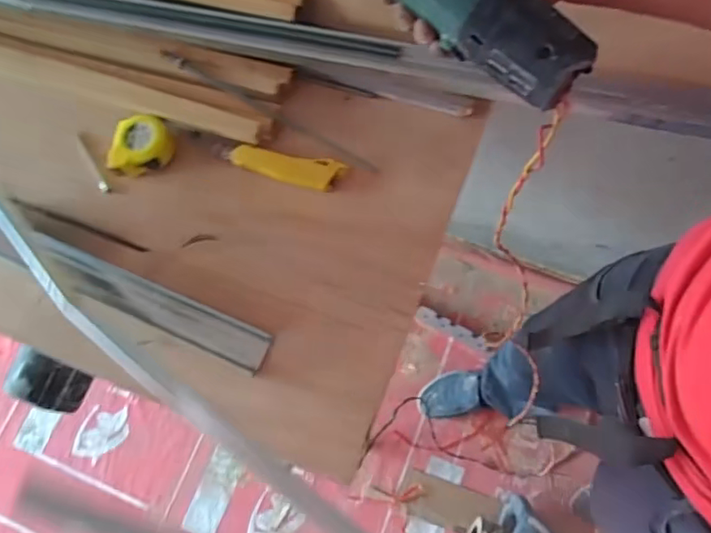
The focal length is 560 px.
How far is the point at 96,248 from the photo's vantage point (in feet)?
2.314

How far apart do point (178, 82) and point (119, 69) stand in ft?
0.294

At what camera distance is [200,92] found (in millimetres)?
748

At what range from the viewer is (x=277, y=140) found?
712 millimetres

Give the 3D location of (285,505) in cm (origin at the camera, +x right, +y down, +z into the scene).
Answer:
(-18.2, 62.1, 146.9)

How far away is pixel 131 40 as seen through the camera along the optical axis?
2.478ft

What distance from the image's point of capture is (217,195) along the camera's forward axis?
2.336ft

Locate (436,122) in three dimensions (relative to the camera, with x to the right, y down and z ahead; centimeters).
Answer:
(10.4, -18.6, 72.4)

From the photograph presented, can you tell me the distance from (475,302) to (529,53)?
1237 mm

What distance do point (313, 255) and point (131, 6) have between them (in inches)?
17.44

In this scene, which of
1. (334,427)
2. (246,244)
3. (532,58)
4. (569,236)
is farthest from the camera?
(569,236)

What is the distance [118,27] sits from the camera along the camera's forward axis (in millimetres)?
761

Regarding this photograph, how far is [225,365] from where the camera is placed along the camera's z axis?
647 millimetres

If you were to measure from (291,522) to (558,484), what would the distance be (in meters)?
0.669

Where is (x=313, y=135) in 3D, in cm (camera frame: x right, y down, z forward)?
(-5.3, -16.4, 70.5)

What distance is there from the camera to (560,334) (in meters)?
0.613

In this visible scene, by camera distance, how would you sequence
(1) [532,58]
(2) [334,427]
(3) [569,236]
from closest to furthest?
(1) [532,58] → (2) [334,427] → (3) [569,236]

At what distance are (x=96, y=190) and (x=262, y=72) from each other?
267 mm

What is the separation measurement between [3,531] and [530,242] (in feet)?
5.062

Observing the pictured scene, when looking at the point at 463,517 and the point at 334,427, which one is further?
the point at 463,517

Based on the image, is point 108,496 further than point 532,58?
Yes

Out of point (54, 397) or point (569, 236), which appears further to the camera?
point (569, 236)

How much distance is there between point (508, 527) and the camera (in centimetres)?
130.3
